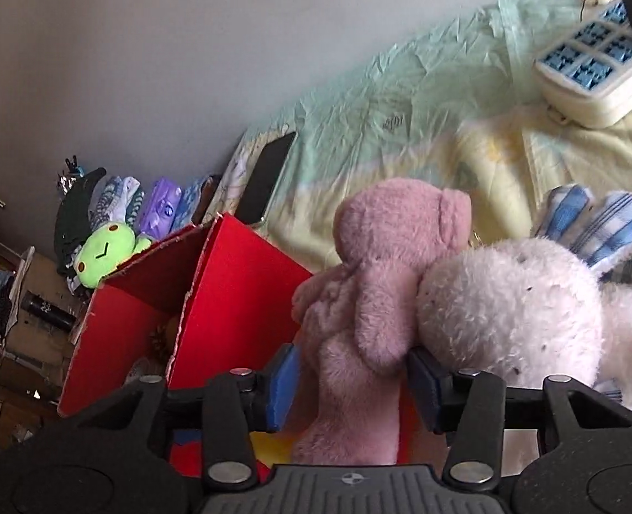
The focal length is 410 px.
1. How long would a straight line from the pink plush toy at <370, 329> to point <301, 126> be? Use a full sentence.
The direct distance between the pink plush toy at <370, 329> and point <301, 126> works out to 0.507m.
